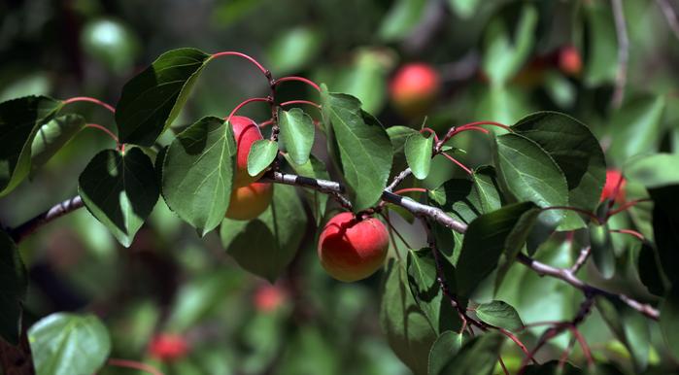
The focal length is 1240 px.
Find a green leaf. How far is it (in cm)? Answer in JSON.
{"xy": [358, 147], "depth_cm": 65.2}
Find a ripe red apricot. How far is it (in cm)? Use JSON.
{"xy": [353, 247], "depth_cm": 69.5}
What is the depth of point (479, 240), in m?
0.61
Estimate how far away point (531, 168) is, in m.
0.65
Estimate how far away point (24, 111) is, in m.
0.69
